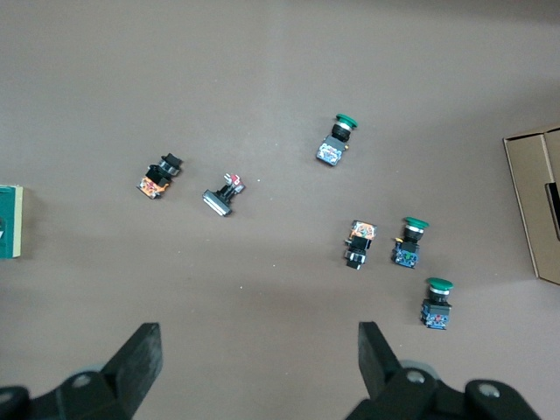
Input: What distance separates point 376,255 from point 508,236? Measure in mm.
Output: 222
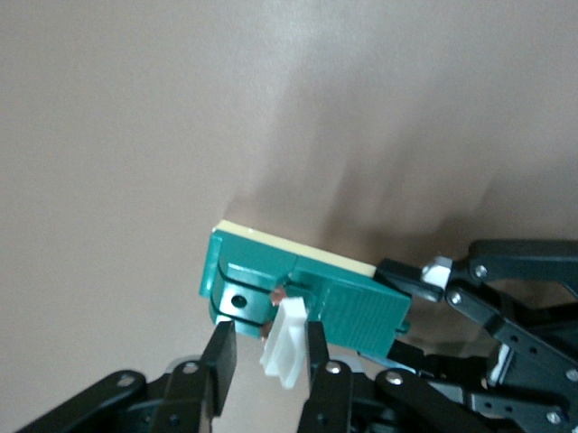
Input: What distance separates point 452,274 from point 275,118? Measure in mm.
Output: 125
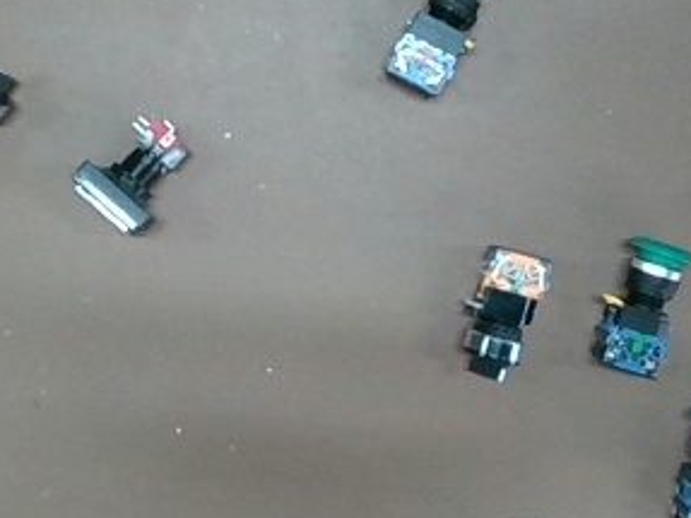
Input: What distance separates point 668,254 from point 275,68? Measure in mm.
Output: 254
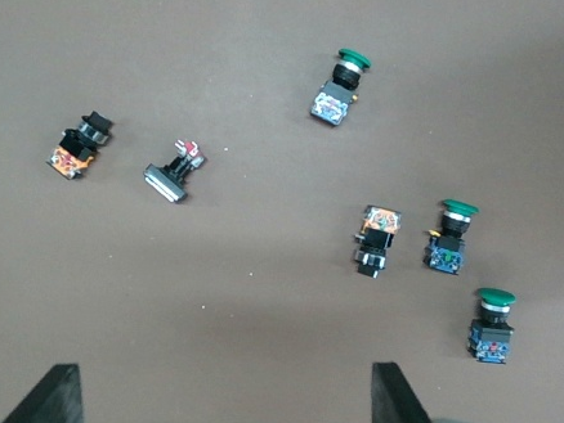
Input: What distance separates point 319,7 from point 460,226? Measure in mm.
Output: 286
